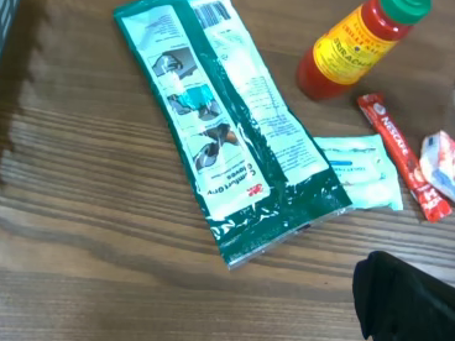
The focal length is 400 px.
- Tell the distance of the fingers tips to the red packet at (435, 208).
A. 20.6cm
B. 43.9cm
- B
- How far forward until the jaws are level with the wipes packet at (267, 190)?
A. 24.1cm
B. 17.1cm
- A
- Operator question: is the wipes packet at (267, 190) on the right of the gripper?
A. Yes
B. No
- A
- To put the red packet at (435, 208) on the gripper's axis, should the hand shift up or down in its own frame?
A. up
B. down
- B
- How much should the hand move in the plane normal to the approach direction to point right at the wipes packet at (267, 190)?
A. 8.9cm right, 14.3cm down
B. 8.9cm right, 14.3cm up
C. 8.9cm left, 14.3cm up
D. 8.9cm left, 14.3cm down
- A
